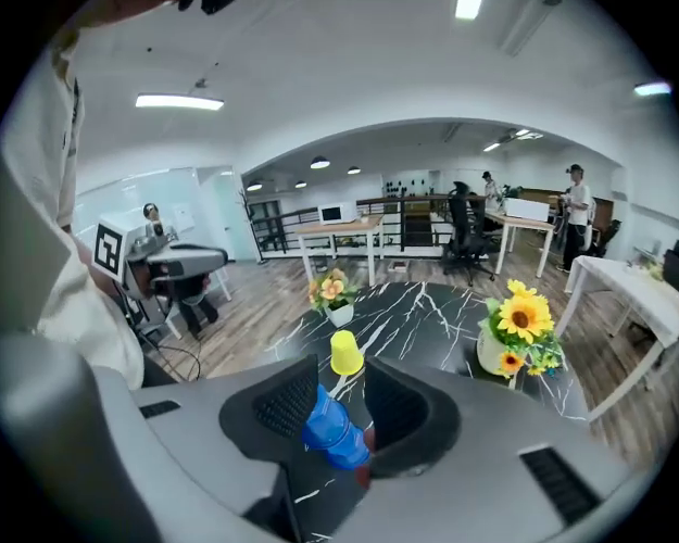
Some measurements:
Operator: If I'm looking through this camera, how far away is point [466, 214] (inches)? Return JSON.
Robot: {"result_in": 57.8}
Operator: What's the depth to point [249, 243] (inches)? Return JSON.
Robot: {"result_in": 141.3}
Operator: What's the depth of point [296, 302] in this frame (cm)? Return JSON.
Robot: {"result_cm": 197.0}
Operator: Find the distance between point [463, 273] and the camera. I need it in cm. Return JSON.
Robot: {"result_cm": 194.7}
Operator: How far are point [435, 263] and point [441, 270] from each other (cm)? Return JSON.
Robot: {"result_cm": 27.5}
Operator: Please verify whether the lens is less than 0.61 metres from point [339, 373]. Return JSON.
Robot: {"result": true}
